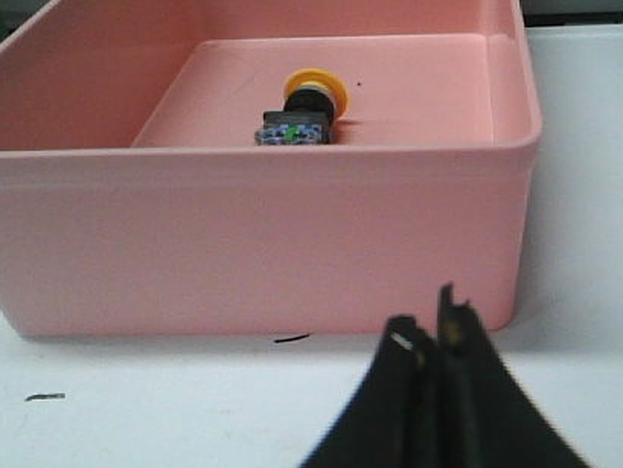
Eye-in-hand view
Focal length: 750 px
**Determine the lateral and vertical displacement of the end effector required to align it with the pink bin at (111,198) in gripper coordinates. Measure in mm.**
Shift 117 millimetres left and 38 millimetres down.

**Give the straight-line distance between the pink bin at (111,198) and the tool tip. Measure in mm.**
Estimated at 199 millimetres.

